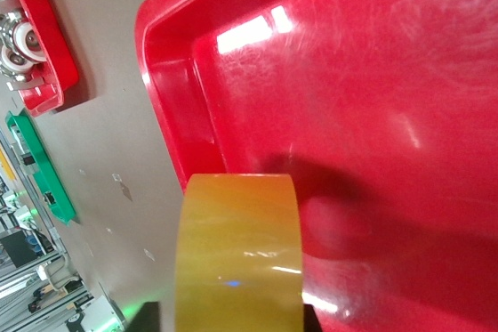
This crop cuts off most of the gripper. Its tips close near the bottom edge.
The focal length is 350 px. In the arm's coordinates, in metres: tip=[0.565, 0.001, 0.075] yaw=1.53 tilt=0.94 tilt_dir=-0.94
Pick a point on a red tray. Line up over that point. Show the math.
Red tray: at (384, 91)
Where the gripper would land: (327, 241)
Gap right in the image ≈ 0.014 m
Gap up in the image ≈ 0.096 m
Image right, in the arm's axes = (cos(yaw), sin(yaw)) = (cos(1.53), sin(1.53)) = (0.041, 0.999)
Image up, in the arm's axes = (-sin(yaw), cos(yaw)) = (-0.999, 0.041)
Move = gap right × image right + gap up × image up = 0.014 × (0.041, 0.999) + 0.096 × (-0.999, 0.041) = (-0.095, 0.018) m
New position = tip + move = (0.565, 0.001) + (-0.095, 0.018) = (0.470, 0.019) m
Length of the move = √((-0.095)² + 0.018²) = 0.097 m
Lined up to begin with (within 0.02 m)? 0.097 ≥ 0.02, so no
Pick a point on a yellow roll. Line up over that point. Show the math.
Yellow roll: at (239, 318)
Where the gripper would land: (327, 241)
Gap right in the image ≈ 0.020 m (measured parallel to the ground, though from here the point appears left of the landing spot)
Gap up in the image ≈ 0.035 m (measured parallel to the ground, though from here the point appears below the landing spot)
Image right, in the arm's axes = (cos(yaw), sin(yaw)) = (cos(1.53), sin(1.53)) = (0.041, 0.999)
Image up, in the arm's axes = (-sin(yaw), cos(yaw)) = (-0.999, 0.041)
Move = gap right × image right + gap up × image up = 0.020 × (0.041, 0.999) + 0.035 × (-0.999, 0.041) = (-0.034, 0.021) m
New position = tip + move = (0.565, 0.001) + (-0.034, 0.021) = (0.531, 0.022) m
Length of the move = √((-0.034)² + 0.021²) = 0.040 m
Lined up to begin with (within 0.02 m)? 0.040 ≥ 0.02, so no
